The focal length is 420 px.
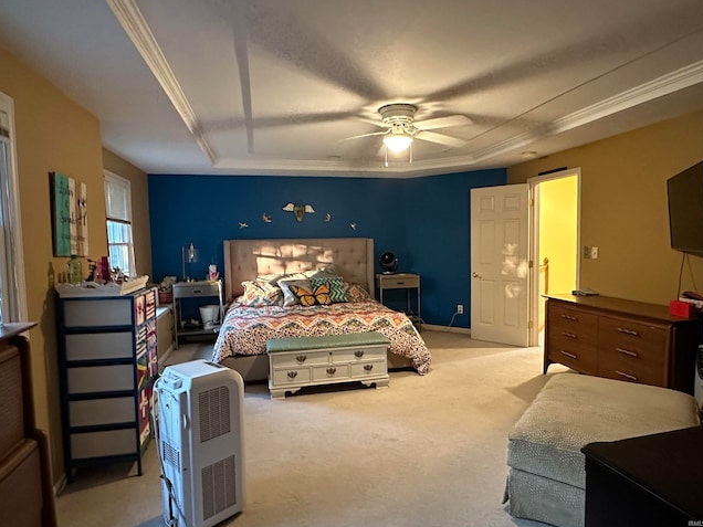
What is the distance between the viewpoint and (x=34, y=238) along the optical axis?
7.13ft

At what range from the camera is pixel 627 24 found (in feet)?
6.91

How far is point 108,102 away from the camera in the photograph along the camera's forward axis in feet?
8.88

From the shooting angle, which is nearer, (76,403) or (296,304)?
(76,403)

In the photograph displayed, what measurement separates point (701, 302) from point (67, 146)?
4.26 meters

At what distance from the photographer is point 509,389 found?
3.75 m

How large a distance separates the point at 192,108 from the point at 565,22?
259 cm

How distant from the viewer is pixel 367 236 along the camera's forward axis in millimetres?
6374

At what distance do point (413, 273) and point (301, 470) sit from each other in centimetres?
429

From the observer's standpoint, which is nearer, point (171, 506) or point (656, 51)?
point (171, 506)

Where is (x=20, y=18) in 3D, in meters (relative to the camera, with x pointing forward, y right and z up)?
(1.68, -1.34, 0.99)

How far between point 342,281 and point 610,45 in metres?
3.87

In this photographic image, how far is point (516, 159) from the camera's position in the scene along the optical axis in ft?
16.7

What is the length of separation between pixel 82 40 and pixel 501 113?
119 inches

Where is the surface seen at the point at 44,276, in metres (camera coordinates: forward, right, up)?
(2.27, -1.67, -0.07)

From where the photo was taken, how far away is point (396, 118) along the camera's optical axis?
3312mm

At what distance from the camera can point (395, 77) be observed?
8.93 feet

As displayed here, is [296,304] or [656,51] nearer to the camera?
[656,51]

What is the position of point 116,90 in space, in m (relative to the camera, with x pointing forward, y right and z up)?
(2.50, -1.41, 1.04)

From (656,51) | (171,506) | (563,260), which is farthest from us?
(563,260)

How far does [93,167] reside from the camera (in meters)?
2.94

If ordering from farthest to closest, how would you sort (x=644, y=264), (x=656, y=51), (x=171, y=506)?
(x=644, y=264) > (x=656, y=51) > (x=171, y=506)

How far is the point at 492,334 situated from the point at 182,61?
15.4ft
